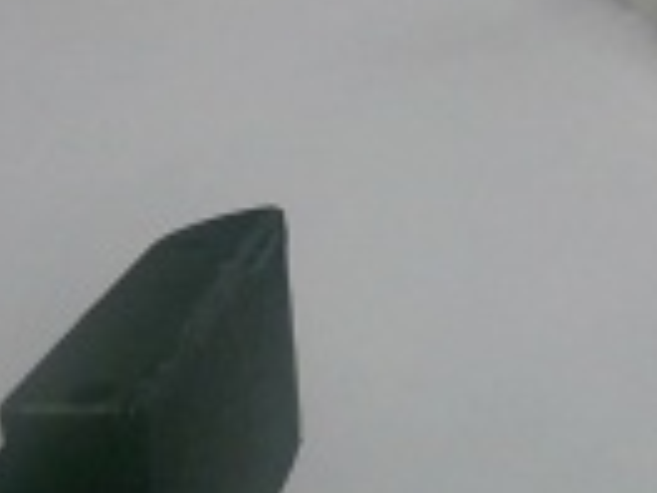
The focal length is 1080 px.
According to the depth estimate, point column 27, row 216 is thirty-three centimetres from the camera.
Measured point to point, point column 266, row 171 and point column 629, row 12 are eighteen centimetres apart.
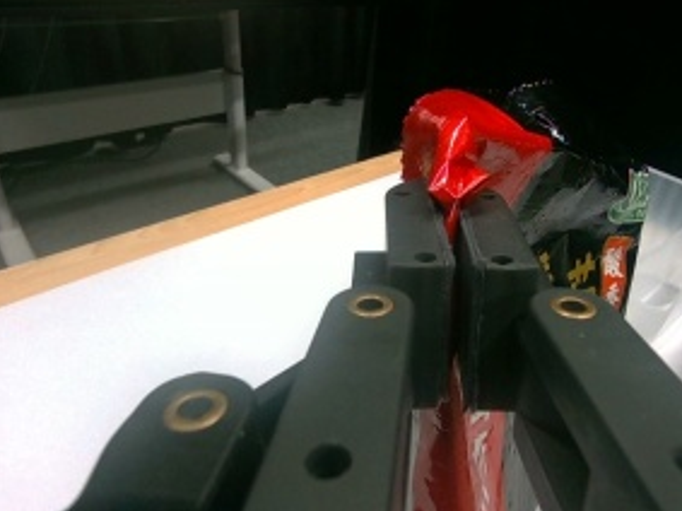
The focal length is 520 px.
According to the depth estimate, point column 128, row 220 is one hundred seventy-seven centimetres from the camera.
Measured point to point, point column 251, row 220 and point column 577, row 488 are forty-eight centimetres apart.
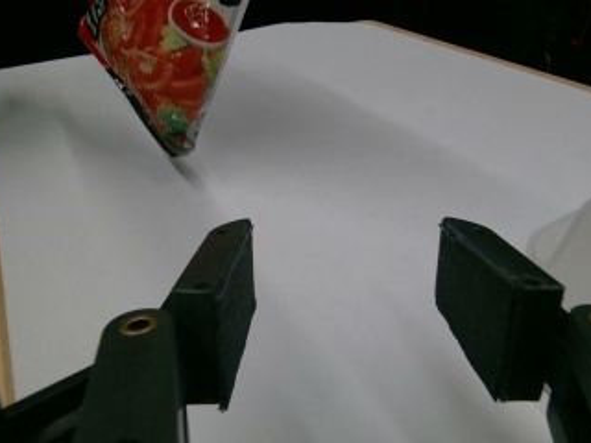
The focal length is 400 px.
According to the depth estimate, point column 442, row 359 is seventeen centimetres from the camera.
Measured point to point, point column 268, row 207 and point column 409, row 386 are thirteen centimetres apart.
